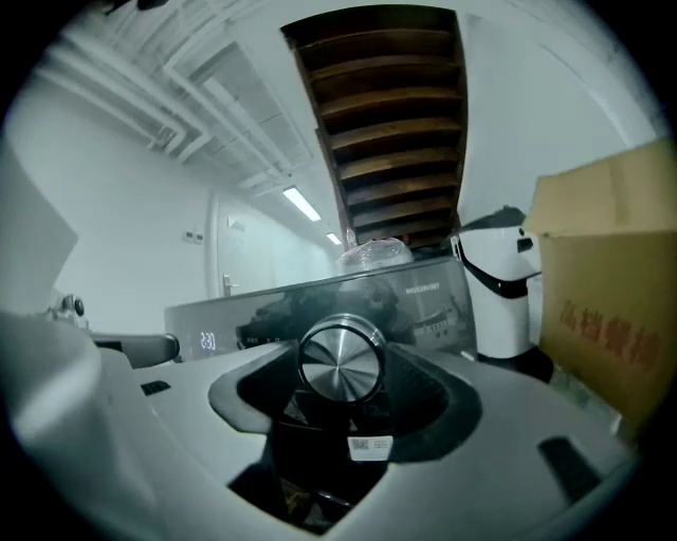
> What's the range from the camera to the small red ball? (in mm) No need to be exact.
Can't see any small red ball
